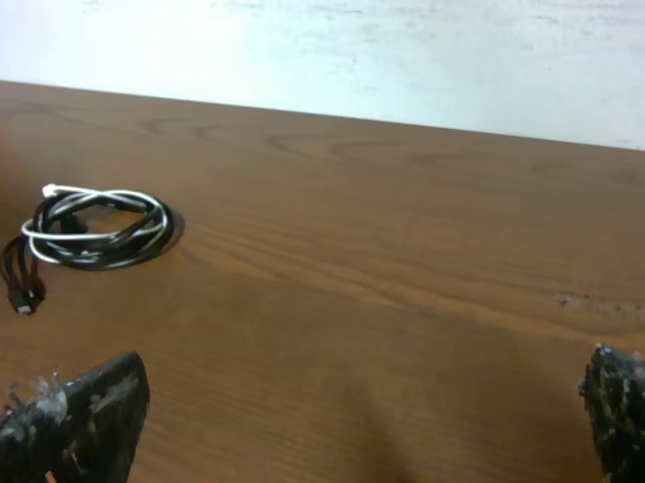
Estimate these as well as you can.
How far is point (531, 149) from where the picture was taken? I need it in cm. Around 50.4 centimetres.
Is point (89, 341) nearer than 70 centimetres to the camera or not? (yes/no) Yes
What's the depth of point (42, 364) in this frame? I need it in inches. Estimated at 11.7 inches.
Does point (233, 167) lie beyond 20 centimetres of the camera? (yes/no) Yes
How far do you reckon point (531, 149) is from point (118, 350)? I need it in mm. About 473 millimetres.
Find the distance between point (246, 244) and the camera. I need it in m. About 0.387 metres from the camera.
